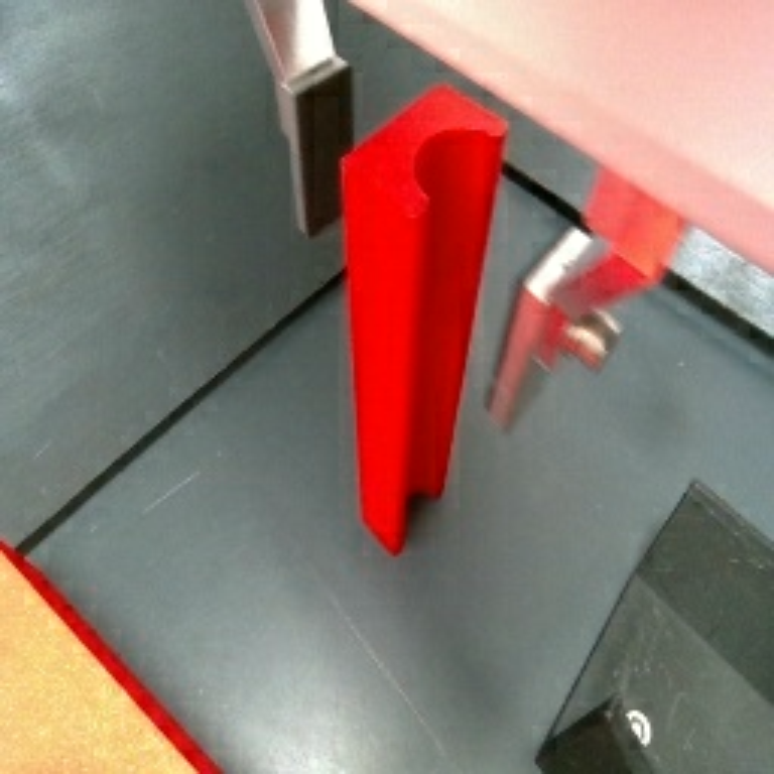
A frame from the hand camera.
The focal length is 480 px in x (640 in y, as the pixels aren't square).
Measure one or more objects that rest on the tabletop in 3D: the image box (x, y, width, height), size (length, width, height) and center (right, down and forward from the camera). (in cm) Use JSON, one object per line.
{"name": "red plastic block", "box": [342, 88, 166, 465], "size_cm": [4.1, 2.2, 14.8], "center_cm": [0.9, 0.1, 17.5]}

